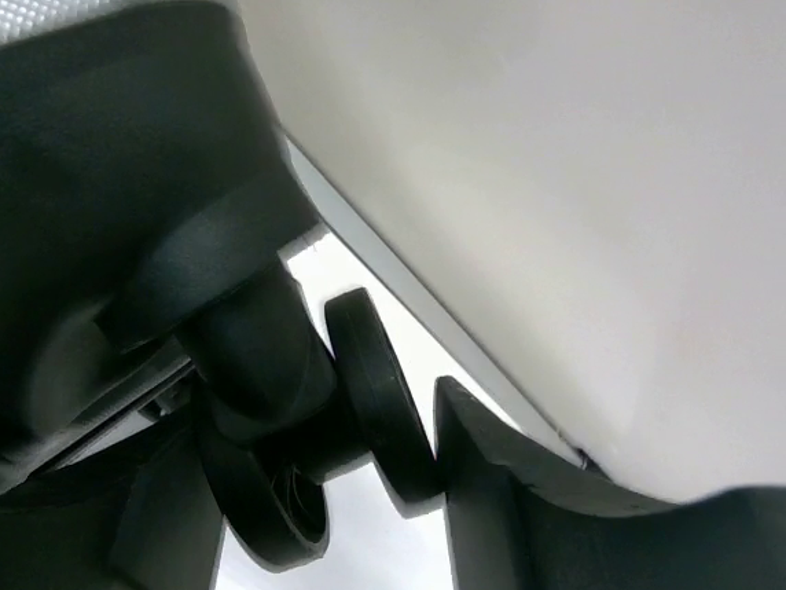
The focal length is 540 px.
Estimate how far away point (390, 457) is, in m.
0.111
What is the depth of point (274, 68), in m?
0.320
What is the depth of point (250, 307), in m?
0.088
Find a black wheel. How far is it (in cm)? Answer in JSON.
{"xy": [368, 370], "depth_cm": 10.7}
